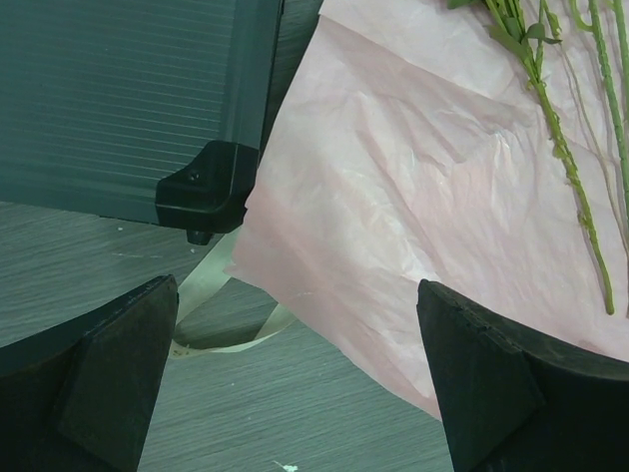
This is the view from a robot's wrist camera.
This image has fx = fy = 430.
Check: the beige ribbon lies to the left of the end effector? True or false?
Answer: true
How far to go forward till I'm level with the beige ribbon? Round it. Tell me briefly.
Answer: 10 centimetres in the pointing direction.
